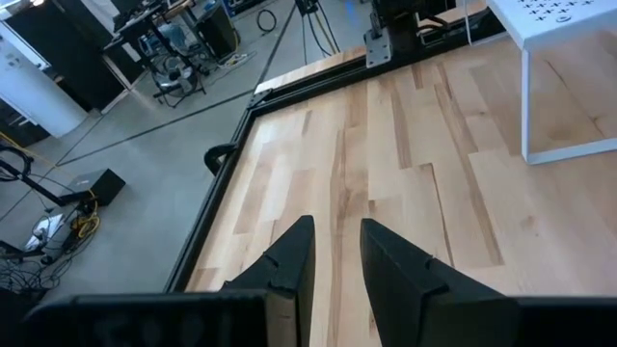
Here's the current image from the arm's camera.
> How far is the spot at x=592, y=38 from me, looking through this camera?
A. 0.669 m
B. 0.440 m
B
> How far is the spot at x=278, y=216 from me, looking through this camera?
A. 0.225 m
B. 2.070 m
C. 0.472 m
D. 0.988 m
C
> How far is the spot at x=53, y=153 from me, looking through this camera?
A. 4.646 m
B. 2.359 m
A
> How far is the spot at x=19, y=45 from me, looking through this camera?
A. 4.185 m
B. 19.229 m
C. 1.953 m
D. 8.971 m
A
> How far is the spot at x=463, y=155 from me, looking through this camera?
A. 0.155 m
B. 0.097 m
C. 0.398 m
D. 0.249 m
C
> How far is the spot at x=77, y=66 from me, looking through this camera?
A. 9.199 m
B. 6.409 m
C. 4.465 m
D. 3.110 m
C
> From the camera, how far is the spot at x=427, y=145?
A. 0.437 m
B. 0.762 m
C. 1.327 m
A
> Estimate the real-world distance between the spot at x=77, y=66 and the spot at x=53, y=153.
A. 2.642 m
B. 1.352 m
B
